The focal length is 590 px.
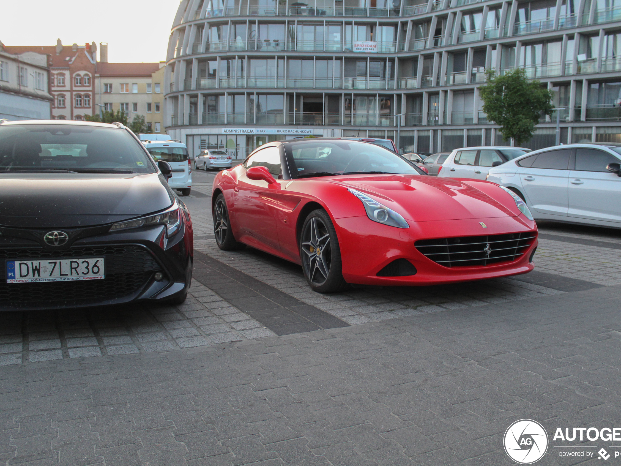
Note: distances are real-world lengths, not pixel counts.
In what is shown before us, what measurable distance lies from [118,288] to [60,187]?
2.83 feet

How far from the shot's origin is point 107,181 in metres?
4.36

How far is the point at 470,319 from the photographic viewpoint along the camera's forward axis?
432 centimetres

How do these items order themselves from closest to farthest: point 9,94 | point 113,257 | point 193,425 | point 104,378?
point 193,425 < point 104,378 < point 113,257 < point 9,94

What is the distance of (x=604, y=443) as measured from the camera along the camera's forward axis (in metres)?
2.47

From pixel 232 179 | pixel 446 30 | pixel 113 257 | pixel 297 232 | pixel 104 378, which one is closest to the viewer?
pixel 104 378

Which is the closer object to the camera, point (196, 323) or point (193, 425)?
point (193, 425)

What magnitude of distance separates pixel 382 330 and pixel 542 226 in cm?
745

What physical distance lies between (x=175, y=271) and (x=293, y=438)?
193 centimetres

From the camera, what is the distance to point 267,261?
22.5 ft

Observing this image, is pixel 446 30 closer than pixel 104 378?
No

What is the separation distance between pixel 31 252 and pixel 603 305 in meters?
4.26

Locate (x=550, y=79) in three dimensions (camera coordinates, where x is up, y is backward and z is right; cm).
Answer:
(1143, -4361, 1794)

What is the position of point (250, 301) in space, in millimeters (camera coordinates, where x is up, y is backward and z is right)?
(-572, -4903, -501)

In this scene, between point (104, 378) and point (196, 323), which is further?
point (196, 323)

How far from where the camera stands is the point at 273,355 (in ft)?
11.7

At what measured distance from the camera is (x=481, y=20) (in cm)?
4764

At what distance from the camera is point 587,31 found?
136 ft

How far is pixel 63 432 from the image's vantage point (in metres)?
2.58

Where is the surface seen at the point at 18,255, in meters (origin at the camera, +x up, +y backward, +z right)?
(-0.14, -3.66, -1.80)

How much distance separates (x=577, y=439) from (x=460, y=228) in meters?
2.33

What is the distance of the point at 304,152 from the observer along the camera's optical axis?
6.17 m

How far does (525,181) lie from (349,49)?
47.1 m
